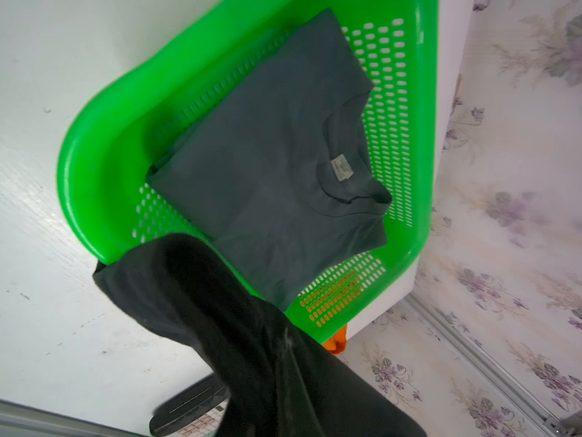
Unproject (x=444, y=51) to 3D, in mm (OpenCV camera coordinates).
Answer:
(197, -202, 334)

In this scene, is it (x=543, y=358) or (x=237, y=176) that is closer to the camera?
(x=237, y=176)

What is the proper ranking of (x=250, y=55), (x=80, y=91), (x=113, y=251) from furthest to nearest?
(x=250, y=55) > (x=80, y=91) > (x=113, y=251)

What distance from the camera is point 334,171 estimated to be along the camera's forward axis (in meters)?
0.288

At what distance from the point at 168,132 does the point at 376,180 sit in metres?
0.243

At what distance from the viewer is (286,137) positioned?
0.248m

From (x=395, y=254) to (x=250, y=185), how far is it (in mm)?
247

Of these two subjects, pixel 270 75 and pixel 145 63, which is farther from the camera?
pixel 270 75

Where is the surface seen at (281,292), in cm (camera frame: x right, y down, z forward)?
(-1.6, 10.0, 35.9)

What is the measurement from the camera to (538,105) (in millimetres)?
347

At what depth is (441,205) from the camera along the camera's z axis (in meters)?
0.559

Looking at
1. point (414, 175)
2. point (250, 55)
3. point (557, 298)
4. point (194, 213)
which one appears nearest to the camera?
point (250, 55)

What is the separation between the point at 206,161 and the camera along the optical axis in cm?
21.2

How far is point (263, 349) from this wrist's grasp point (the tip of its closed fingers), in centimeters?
1.0

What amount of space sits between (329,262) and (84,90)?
33.7 centimetres

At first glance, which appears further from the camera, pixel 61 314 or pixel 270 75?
pixel 61 314

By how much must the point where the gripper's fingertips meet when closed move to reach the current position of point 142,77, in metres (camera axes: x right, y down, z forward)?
(-0.060, -0.110, 0.011)

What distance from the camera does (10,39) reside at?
0.444 ft

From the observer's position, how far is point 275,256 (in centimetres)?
33.1

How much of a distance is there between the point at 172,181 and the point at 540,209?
530 millimetres

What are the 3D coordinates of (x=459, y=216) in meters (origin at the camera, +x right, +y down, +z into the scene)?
(0.345, -0.004, 0.539)

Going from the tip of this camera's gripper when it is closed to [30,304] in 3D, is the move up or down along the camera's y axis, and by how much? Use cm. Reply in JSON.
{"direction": "down", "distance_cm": 3.0}

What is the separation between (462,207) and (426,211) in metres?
0.267

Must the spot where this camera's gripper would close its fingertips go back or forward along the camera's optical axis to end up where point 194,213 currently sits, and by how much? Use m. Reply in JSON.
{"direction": "forward", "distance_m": 0.132}

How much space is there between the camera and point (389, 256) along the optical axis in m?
0.382

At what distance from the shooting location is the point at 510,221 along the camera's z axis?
1.514 feet

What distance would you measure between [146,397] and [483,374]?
2.609ft
